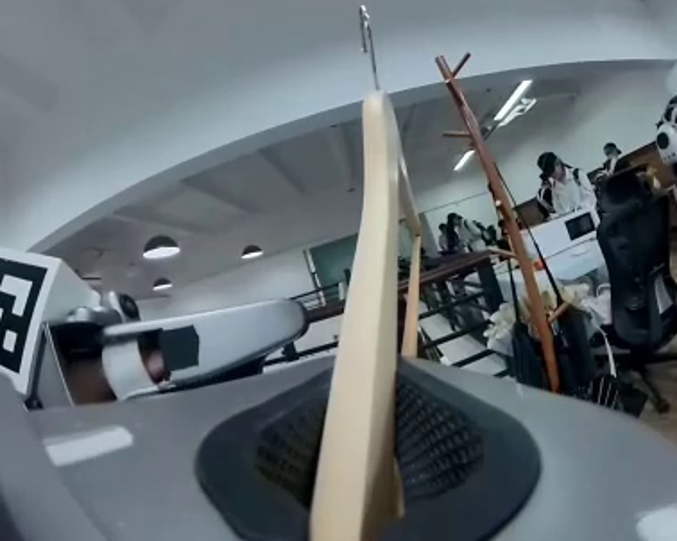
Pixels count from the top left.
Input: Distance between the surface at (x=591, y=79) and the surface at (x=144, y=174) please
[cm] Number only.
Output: 553.2
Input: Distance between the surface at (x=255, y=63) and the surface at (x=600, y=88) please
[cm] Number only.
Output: 454.5
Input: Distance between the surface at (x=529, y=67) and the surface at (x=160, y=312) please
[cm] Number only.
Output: 875.1
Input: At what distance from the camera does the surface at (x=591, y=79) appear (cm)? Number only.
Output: 230.3
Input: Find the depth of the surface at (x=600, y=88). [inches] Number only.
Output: 87.4
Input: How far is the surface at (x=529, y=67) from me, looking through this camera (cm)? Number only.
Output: 130.0
